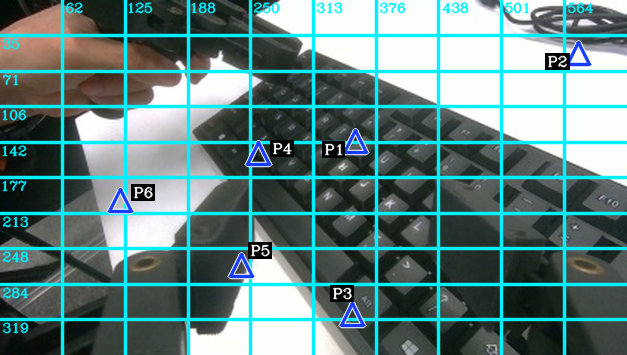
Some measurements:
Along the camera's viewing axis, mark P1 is 20 centimetres out.
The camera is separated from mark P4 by 22 centimetres.
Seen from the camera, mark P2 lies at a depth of 22 centimetres.
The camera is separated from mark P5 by 9 centimetres.
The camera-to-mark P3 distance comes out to 13 centimetres.
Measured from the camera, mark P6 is 26 centimetres away.
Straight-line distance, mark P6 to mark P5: 22 centimetres.
